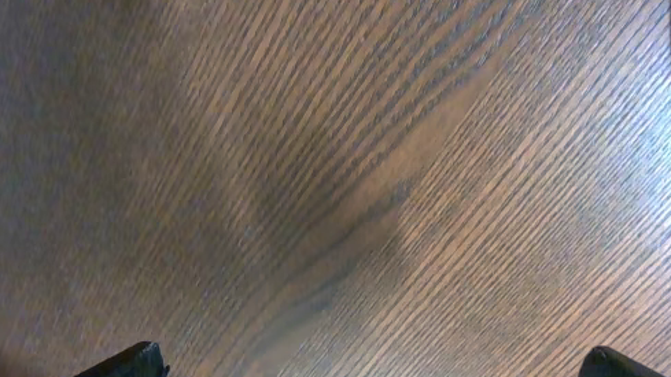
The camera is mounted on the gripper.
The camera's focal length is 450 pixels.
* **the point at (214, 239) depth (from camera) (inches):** 7
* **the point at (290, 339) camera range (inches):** 7
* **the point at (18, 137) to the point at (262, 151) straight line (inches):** 4
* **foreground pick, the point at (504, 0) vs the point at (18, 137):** point at (504, 0)
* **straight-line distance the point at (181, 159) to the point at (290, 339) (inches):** 3
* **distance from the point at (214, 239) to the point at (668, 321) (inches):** 6
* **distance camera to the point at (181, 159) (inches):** 7
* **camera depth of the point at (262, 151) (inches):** 6
